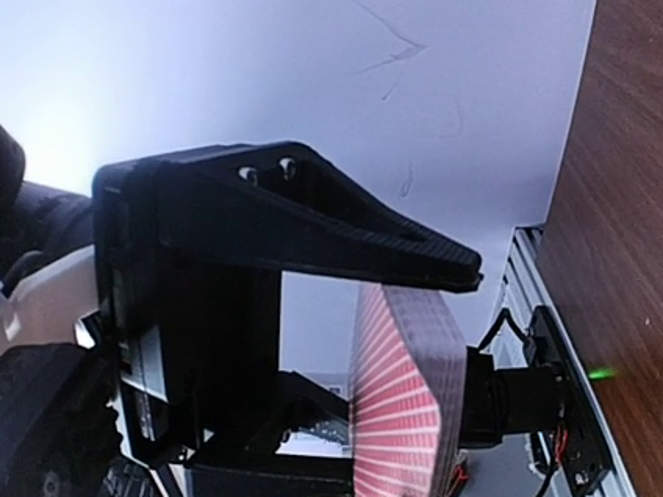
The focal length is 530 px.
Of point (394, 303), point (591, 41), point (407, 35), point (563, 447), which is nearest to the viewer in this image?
point (394, 303)

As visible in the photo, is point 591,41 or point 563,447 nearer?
point 591,41

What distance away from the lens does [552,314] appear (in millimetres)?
495

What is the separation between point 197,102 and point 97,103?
4.55 inches

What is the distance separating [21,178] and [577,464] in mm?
445

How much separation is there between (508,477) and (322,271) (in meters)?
0.588

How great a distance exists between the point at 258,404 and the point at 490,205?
1.501 ft

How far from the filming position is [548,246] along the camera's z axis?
509 millimetres

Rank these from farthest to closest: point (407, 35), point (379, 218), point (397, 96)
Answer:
point (397, 96) > point (407, 35) > point (379, 218)

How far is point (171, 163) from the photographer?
126mm

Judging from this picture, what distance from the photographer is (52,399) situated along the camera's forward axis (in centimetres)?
9.5

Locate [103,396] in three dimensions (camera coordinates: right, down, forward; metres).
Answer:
(-0.054, 0.034, 0.115)

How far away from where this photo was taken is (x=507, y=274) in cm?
63.0

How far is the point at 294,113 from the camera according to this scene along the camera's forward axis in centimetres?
52.5

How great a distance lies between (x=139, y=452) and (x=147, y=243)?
0.257 ft

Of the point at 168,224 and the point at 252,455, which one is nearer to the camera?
the point at 168,224

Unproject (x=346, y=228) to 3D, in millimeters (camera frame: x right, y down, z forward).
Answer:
(4, -5, 127)

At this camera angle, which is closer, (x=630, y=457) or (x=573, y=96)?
(x=630, y=457)

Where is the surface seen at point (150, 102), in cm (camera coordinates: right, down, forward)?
(-19.1, -15.0, 52.1)

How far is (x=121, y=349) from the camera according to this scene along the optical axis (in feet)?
0.483

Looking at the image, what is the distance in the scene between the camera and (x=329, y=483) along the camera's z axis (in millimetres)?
147

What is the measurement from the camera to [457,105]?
1.676 ft

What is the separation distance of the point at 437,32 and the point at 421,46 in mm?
21
